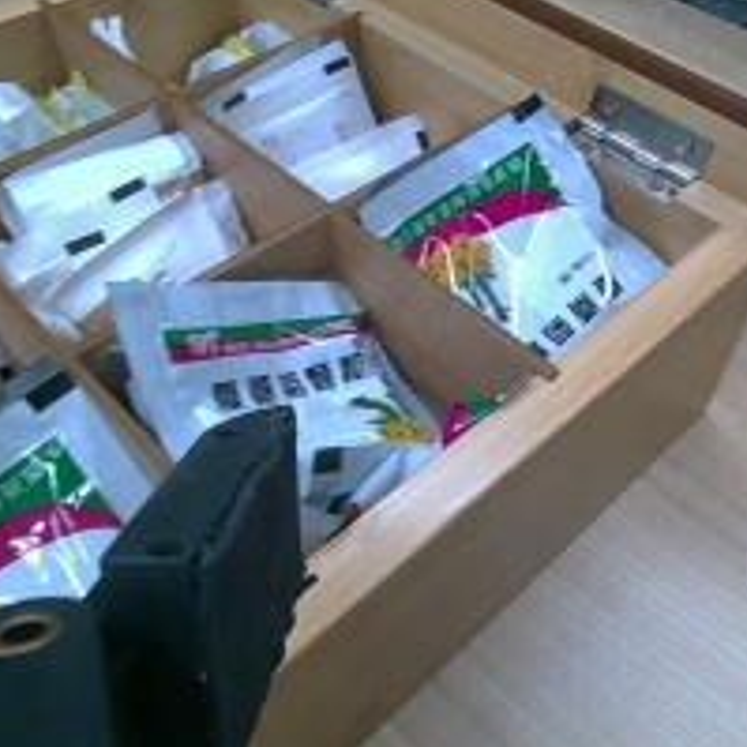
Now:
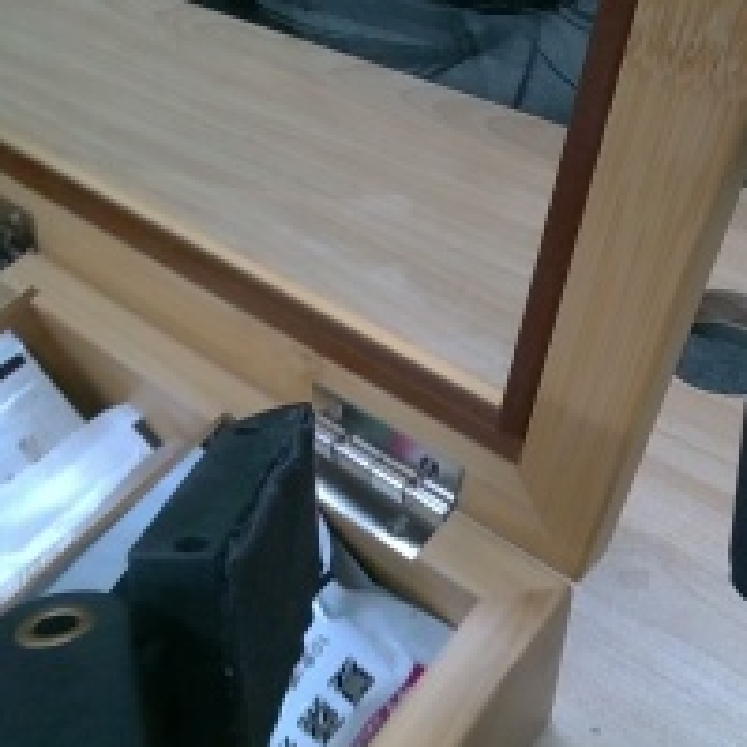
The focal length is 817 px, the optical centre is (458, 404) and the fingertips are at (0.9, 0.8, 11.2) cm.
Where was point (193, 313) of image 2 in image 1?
[498, 34]
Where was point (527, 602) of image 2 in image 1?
out of view
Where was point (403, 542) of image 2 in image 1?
[659, 193]
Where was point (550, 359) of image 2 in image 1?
out of view
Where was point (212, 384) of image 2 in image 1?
[508, 85]
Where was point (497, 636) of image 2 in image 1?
[733, 246]
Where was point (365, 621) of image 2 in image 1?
[615, 252]
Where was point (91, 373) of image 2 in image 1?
[389, 88]
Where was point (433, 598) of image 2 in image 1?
[666, 242]
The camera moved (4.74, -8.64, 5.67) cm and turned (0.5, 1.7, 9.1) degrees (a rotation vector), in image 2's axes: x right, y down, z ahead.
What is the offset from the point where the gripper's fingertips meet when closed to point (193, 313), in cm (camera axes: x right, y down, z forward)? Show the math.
Match in image 1: (498, 34)
Lens distortion: small
Corrected for the turn = (498, 34) rotated by (-0.5, -1.7, -9.1) degrees = (416, 43)
Parallax in y = 43 − 313 = -270 px
Pixels from centre = 43 − 404 = -361 px
Depth = (focal length × move down − pixels from centre × move ahead) / parallax = (817 × (-8.64) − (-361) × 5.67) / (-270) = (-7058.88 − (-2046.87)) / (-270) = -5012.01 / (-270) = 18.6 cm
Right of the camera = (x − centre x) × depth / focal length = (193 − 458) × 18.6 / 817 = -6.0 cm
Down from the camera = (y − centre y) × depth / focal length = (313 − 404) × 18.6 / 817 = -2.1 cm
Offset = (right, down, depth) − fingertips = (-6.0, -2.1, 18.6) − (0.9, 0.8, 11.2) = (-6.9, -2.9, 7.4) cm
Between the fingers? no
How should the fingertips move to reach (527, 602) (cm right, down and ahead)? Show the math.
Match in image 1: out of view, so can't triangulate
Estimated depth ≈ 14.5 cm
Right of the camera = (x − centre x) × depth / focal length = (527 − 458) × 14.5 / 817 = 1.2 cm
Down from the camera = (y − centre y) × depth / focal length = (602 − 404) × 14.5 / 817 = 3.5 cm
Offset = (right, down, depth) − fingertips = (1.2, 3.5, 14.5) − (0.9, 0.8, 11.2) = (0.3, 2.7, 3.3) cm
Between the fingers? no
